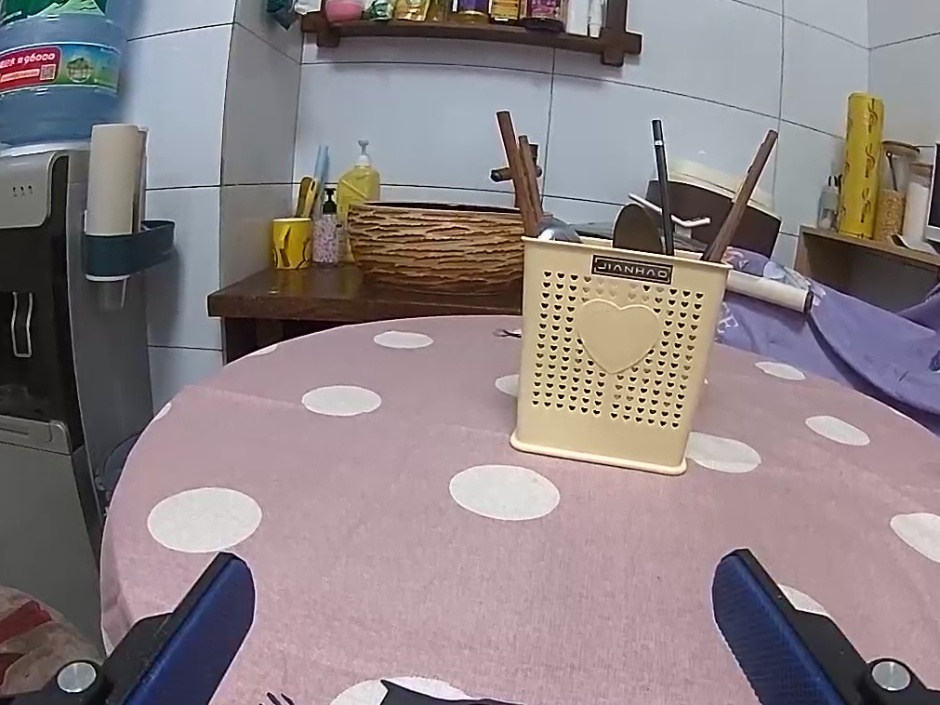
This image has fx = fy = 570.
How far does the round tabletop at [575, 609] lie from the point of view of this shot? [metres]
0.263 metres

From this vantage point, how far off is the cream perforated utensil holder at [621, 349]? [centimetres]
38.2 centimetres

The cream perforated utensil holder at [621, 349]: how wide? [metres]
0.129 metres

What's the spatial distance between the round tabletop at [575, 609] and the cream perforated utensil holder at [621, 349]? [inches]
7.3 inches

